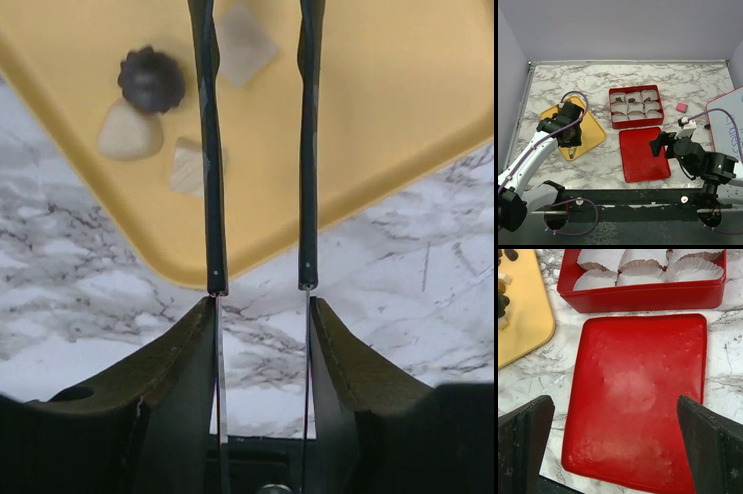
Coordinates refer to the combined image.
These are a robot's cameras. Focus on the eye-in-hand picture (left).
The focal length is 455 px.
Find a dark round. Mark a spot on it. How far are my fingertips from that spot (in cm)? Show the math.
Where the fingertips would meet: pixel (263, 305), depth ≈ 14.9 cm
Dark round: pixel (149, 79), depth ≈ 20.1 cm
Forward = object depth − fingertip depth = 20.1 − 14.9 = 5.2 cm
Right of the fingertips ≈ -5.4 cm
Down from the fingertips ≈ -9.4 cm
Straight-line distance = √(forward² + right² + down²) = √(5.2² + (-5.4)² + (-9.4)²) = 12.0 cm
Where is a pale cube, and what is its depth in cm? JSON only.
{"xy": [244, 44], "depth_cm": 20.3}
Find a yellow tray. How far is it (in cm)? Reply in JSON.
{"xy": [424, 86], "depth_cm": 22.6}
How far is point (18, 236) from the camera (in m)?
0.255
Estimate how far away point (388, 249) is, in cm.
26.4
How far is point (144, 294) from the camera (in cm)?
27.1
